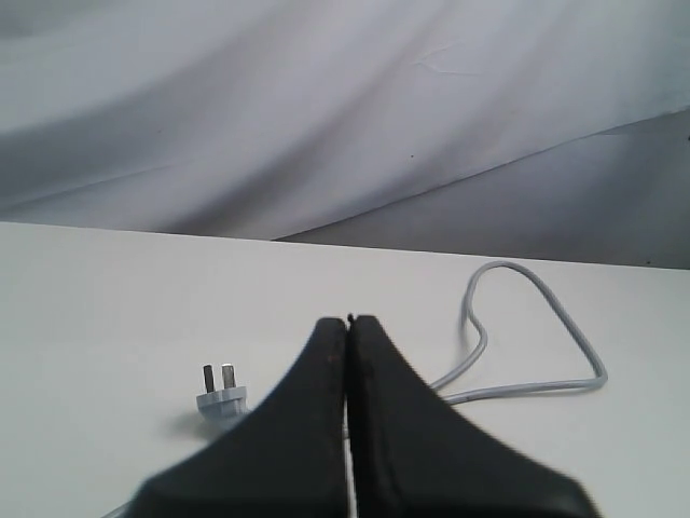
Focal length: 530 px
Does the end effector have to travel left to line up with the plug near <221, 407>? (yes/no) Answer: yes
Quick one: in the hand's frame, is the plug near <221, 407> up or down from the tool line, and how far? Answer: down by 17.9 centimetres
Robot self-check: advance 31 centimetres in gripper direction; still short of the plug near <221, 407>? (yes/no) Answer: no
